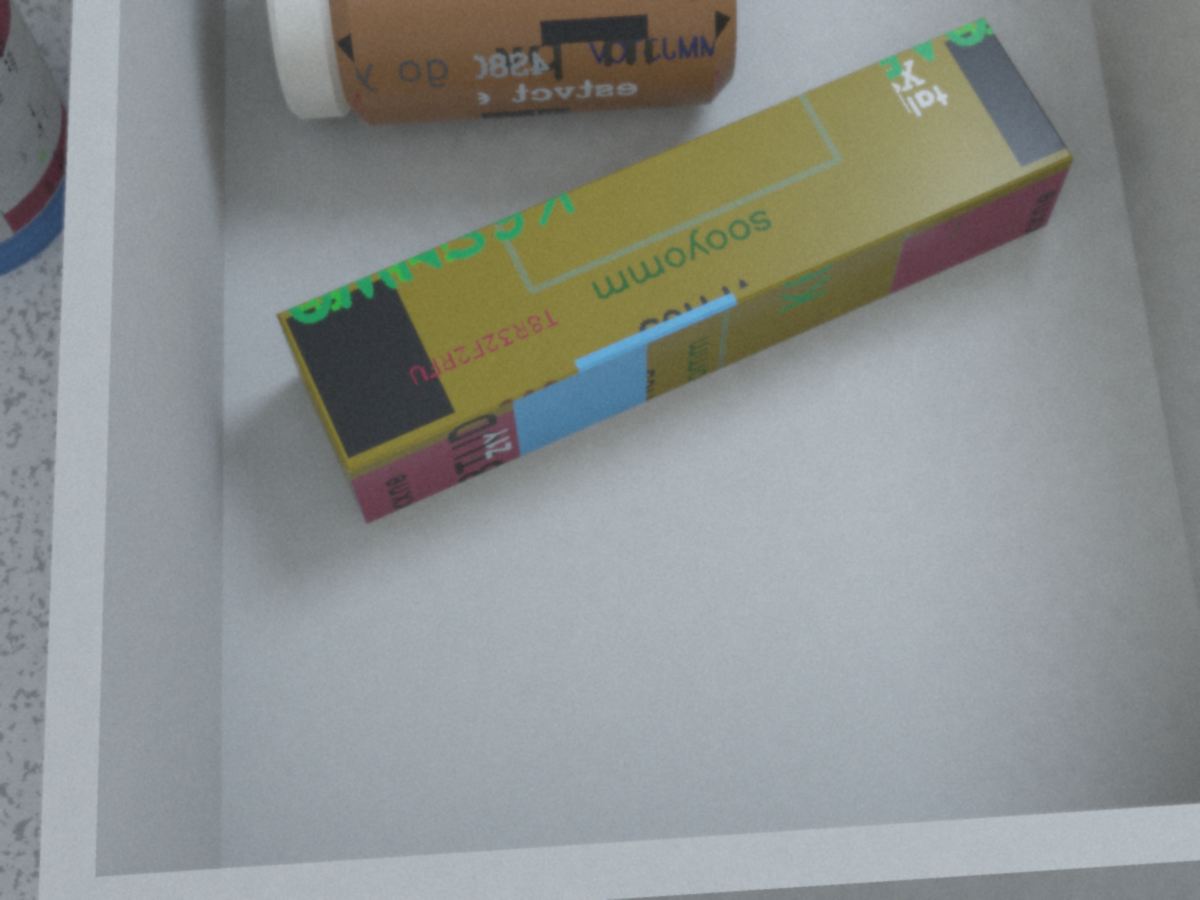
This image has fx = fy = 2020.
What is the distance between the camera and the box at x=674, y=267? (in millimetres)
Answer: 492
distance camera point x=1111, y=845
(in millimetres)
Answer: 360
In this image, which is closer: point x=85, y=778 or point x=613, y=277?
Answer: point x=85, y=778
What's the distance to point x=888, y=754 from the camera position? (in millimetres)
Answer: 485
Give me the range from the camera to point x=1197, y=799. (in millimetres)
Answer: 480
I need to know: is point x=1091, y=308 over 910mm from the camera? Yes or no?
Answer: no
